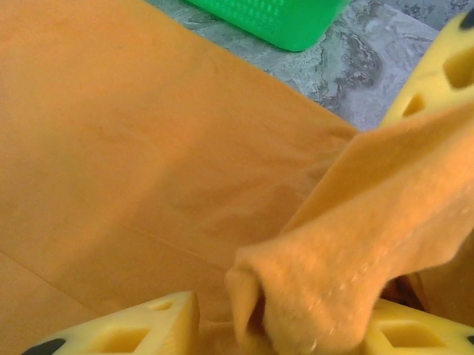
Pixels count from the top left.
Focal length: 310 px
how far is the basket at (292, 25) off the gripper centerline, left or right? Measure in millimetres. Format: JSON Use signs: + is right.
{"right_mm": 29}
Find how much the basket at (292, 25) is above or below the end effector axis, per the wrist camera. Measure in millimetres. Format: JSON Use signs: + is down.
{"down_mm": -87}
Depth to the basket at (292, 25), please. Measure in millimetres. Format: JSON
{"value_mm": 304}
